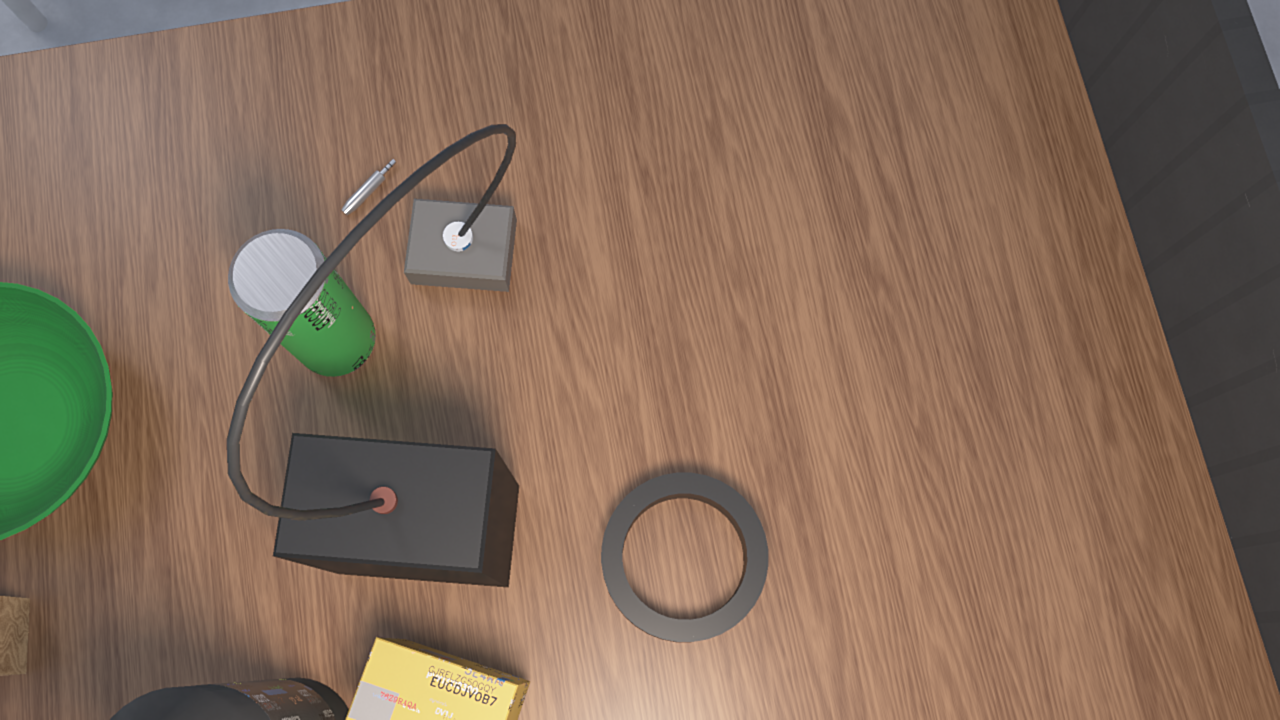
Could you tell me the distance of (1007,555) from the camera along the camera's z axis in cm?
70.4

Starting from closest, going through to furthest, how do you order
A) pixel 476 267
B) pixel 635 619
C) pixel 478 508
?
1. pixel 478 508
2. pixel 635 619
3. pixel 476 267

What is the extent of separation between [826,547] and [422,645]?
0.26m

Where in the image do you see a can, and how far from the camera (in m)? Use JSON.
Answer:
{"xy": [326, 320], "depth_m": 0.634}

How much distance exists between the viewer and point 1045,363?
736 mm

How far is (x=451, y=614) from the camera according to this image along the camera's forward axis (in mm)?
691

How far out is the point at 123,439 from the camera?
716mm

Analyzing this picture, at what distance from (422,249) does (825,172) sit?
278mm

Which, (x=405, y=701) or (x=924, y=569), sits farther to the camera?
(x=924, y=569)

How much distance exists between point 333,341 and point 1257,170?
1.748 ft

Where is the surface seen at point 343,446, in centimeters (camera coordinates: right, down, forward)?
(-15.3, 4.5, 57.7)

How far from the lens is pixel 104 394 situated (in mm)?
696

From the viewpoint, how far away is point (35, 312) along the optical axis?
2.317 feet

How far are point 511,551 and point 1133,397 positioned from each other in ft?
1.36

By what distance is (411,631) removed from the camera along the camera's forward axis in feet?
2.26

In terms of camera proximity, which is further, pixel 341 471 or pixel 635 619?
pixel 635 619

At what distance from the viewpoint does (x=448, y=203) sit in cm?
73.0

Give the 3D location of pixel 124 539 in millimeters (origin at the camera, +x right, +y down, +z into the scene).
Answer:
(-323, 113, 700)
